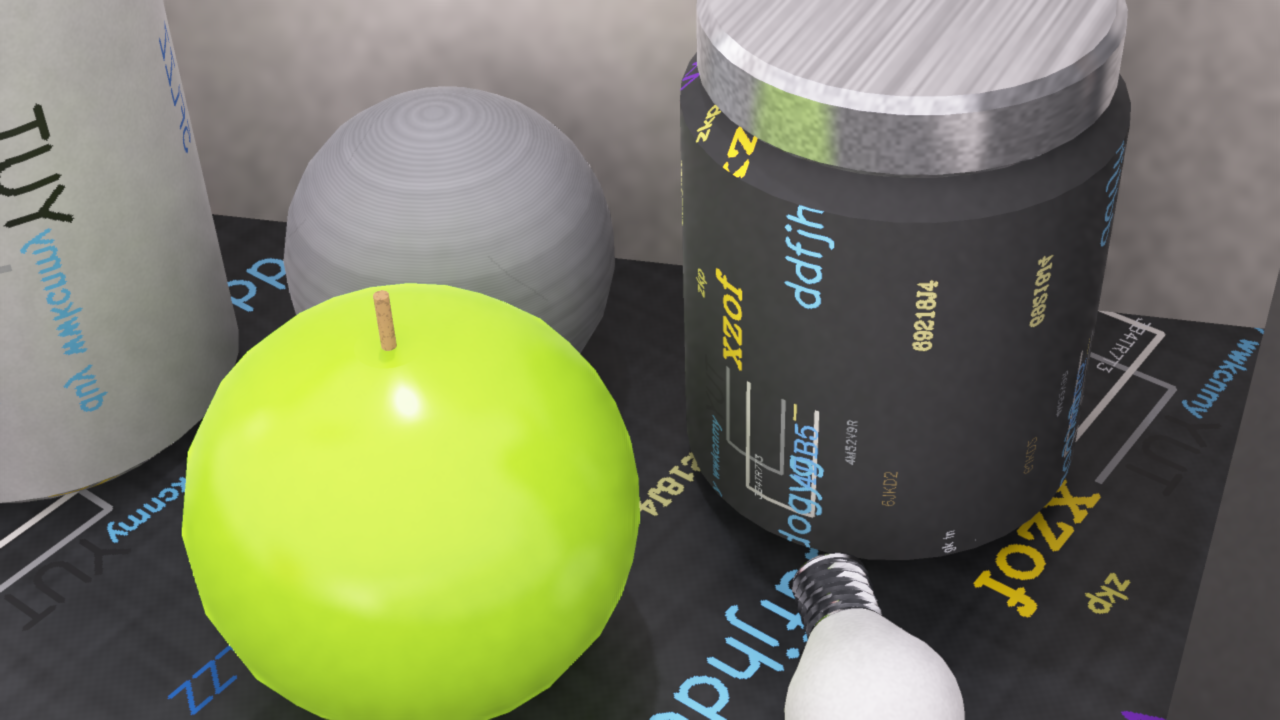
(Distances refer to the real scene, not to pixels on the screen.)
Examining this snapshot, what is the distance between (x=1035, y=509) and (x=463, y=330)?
0.120 m

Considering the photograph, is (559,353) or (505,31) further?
(505,31)

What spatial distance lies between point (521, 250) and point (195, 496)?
81 mm

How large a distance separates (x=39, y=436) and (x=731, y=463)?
0.435ft

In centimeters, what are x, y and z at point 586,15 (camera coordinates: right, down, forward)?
(-1.1, -7.2, 37.5)

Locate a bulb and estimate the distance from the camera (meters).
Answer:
[861,654], 0.284 meters

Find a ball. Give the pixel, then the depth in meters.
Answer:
(454, 209), 0.330 meters

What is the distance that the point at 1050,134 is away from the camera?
0.922 feet

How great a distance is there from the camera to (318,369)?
0.917 feet

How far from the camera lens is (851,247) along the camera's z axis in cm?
28.7

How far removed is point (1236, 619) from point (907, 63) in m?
0.100

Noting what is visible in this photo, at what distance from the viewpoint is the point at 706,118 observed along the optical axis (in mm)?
302

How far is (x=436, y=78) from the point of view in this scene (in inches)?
15.49

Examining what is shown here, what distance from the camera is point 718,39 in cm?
29.0

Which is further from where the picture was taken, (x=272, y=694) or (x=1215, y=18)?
(x=1215, y=18)

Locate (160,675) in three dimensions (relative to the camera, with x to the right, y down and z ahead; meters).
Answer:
(-0.087, 0.057, 0.323)

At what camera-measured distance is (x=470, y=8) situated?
380 mm

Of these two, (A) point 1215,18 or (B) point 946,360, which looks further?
(A) point 1215,18

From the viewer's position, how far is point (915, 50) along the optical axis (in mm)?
283
